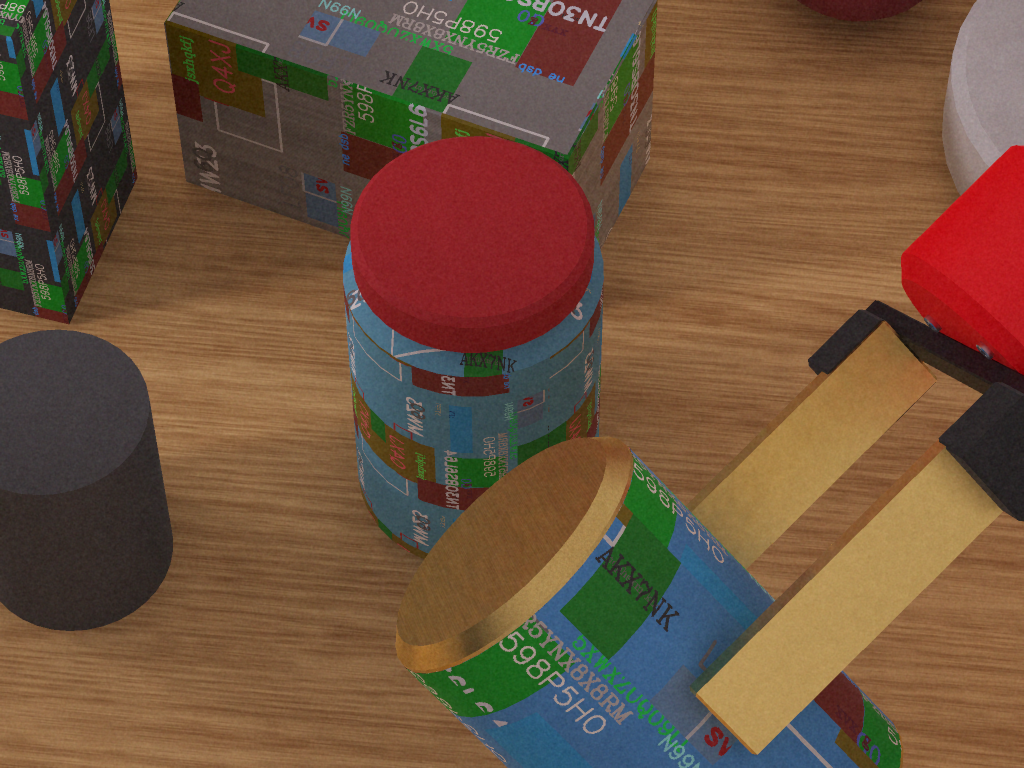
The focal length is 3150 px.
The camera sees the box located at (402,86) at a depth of 36.4 inches.
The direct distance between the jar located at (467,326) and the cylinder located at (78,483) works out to 4.6 inches.
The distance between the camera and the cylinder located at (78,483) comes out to 33.5 inches.
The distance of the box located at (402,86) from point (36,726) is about 8.4 inches.
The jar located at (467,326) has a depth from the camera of 32.3 inches.
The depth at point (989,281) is 28.9 inches.
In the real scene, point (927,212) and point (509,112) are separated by 6.1 inches, point to point.
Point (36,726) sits 35.0 inches from the camera.
